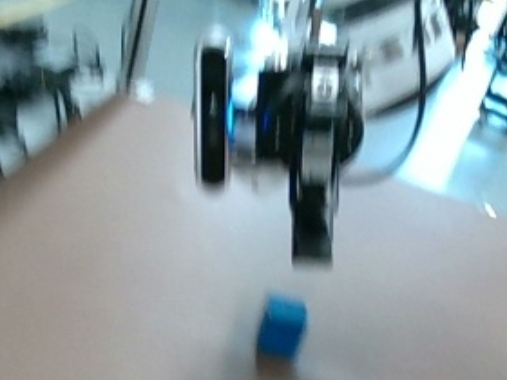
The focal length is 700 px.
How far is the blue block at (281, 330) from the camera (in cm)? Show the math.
Physical span ≈ 6.8 cm
Edge pixels: (277, 355), (288, 298)
Span in the image = √((288 - 277)² + (355 - 298)²) = 58 px
Depth = focal length × physical span / span in the image = 700 × 6.8 / 58 = 82.1 cm
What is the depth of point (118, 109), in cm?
133.2
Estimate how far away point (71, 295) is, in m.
0.80
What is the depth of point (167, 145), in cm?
125.9
